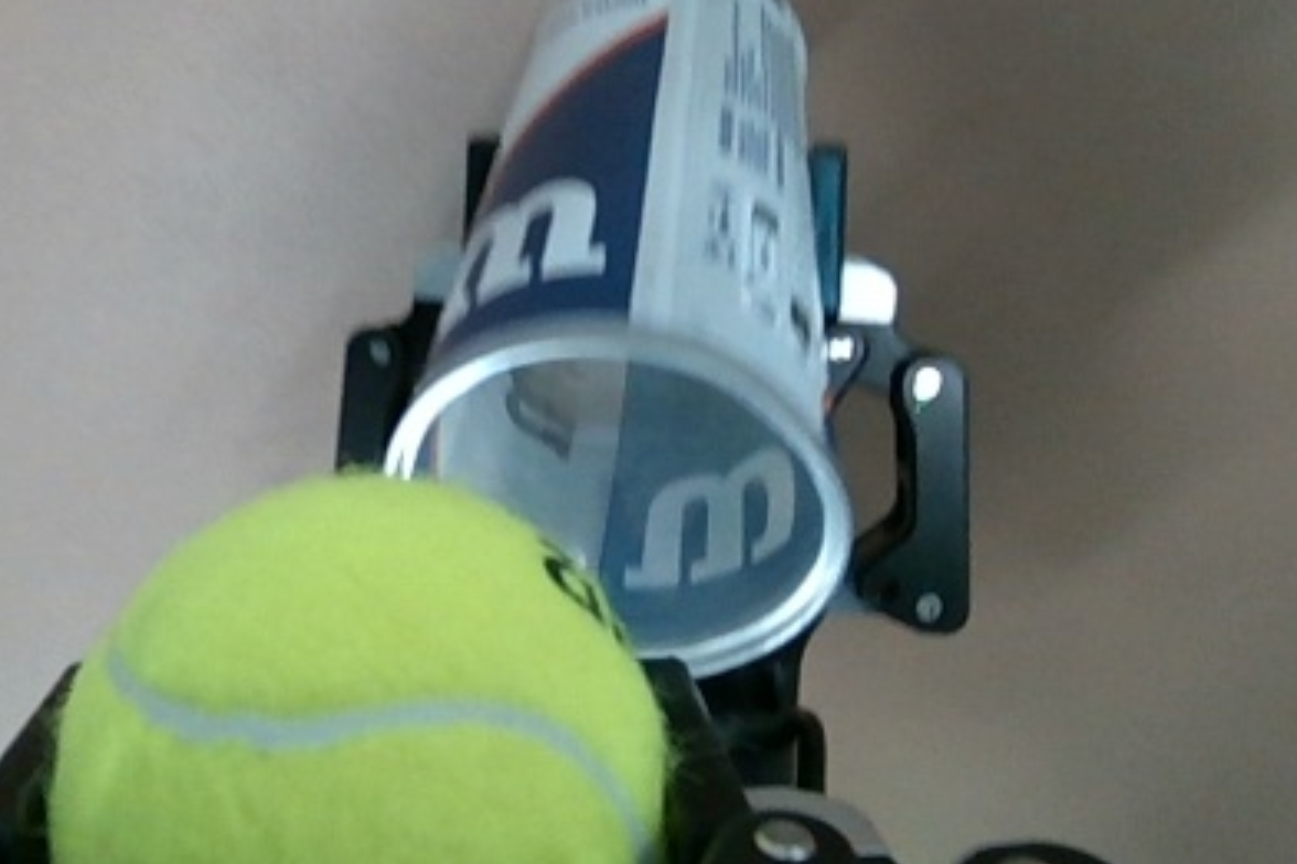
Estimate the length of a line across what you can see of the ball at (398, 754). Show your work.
Actual size ≈ 5.8 cm
Opposite edges: (54, 754), (670, 754)
Size in pixels = 670 - 54 = 616 px
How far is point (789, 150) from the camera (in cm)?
28.3
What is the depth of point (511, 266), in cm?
24.9
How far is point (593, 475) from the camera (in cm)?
30.7
